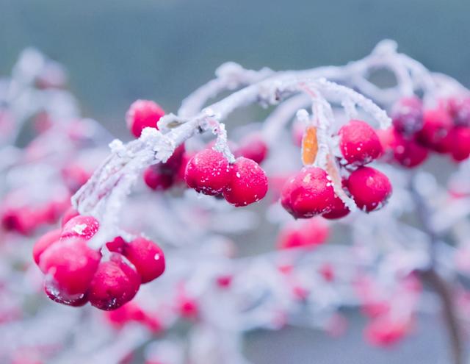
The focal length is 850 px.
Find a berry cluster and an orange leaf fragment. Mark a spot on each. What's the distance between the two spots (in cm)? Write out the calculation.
Berry cluster: pixel (95, 265), depth: about 13.2 cm
Orange leaf fragment: pixel (309, 145), depth: about 15.2 cm
Gap in the image plane: about 4.0 cm
Depth gap = 15.2 - 13.2 = 2.0 cm
Distance = sqrt(gap in the image plane^2 + depth gap^2) = sqrt(4.0^2 + 2.0^2) = 4.5 cm
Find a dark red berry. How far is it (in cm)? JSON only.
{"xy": [113, 284], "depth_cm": 13.4}
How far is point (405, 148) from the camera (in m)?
0.182
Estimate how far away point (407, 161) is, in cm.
18.5
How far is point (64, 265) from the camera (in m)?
0.128
